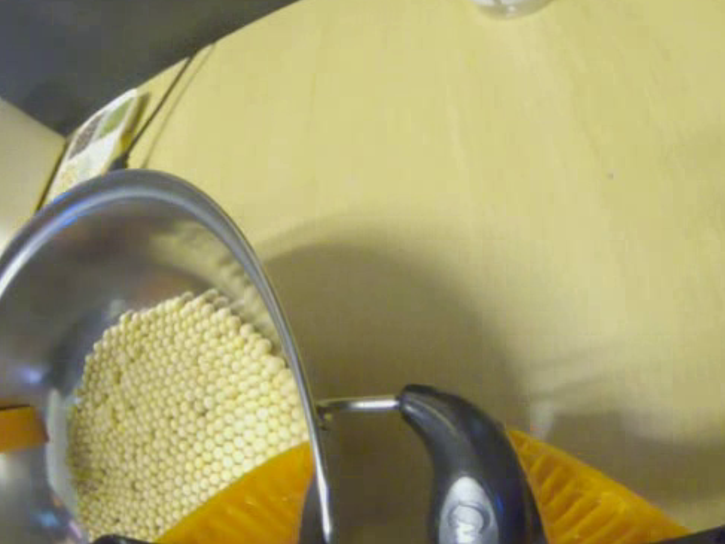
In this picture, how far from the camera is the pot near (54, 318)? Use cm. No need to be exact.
26 cm.

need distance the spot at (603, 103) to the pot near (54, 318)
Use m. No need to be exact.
0.36 m.

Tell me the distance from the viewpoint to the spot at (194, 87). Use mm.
497 mm.

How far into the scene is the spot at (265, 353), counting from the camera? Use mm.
220 mm.

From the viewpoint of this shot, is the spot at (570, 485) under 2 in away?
Nope.

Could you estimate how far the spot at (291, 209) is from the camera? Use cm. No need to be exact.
33 cm.

